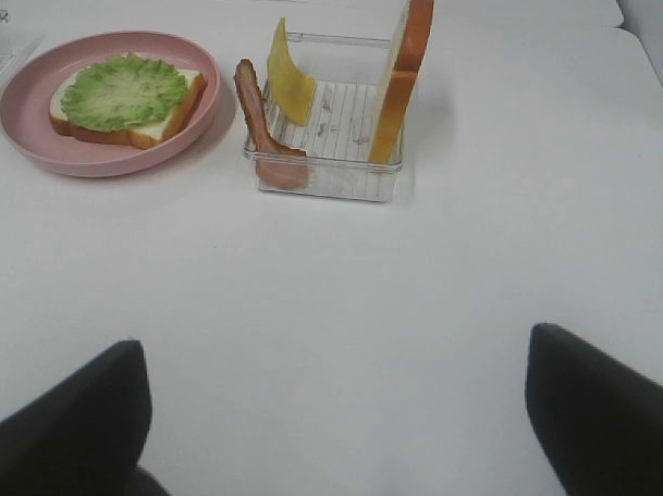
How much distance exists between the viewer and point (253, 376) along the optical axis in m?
0.377

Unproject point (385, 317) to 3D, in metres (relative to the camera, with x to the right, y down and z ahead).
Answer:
(0.040, 0.051, 0.407)

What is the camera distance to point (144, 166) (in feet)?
1.583

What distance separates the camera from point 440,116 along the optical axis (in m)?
0.550

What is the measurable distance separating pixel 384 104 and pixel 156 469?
310 millimetres

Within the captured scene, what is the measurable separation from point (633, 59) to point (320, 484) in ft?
1.873

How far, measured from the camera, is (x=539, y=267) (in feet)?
1.434

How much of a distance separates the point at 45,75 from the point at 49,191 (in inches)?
6.12

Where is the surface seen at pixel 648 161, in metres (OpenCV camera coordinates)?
(0.297, -0.081, 0.514)

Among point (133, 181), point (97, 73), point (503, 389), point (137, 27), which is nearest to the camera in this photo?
point (503, 389)

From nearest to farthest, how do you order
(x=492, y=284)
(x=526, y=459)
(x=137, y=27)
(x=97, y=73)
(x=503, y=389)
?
(x=526, y=459), (x=503, y=389), (x=492, y=284), (x=97, y=73), (x=137, y=27)

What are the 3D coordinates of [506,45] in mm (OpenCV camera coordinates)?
(204, -237, 631)

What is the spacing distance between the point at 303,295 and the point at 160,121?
0.220m

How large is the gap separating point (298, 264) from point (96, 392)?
340mm

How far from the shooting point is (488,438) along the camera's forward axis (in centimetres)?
35.5

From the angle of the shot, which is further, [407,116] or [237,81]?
[407,116]

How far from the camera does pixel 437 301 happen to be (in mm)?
416

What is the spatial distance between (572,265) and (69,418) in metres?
0.421

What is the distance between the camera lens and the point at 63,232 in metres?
0.452

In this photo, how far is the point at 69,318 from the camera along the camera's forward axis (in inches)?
15.88

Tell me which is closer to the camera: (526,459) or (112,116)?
(526,459)

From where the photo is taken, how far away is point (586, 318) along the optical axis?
1.343 ft
